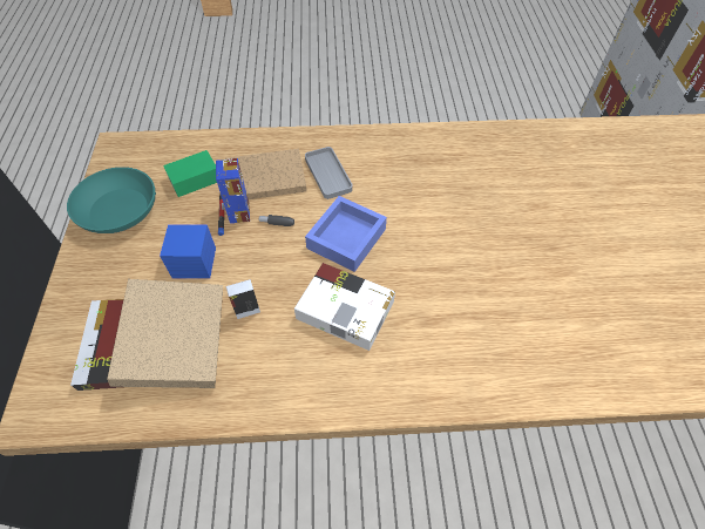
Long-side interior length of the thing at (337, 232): 7.1 cm
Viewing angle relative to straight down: 35 deg
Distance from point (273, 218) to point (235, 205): 5.6 cm
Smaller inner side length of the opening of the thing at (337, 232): 6.2 cm
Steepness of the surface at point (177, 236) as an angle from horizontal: 0 deg
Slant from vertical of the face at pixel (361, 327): 90 deg
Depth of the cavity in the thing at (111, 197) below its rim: 2.5 cm
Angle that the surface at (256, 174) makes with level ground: 0 deg
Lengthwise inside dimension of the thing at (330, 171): 9.3 cm
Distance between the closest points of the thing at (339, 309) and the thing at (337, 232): 2.1 cm
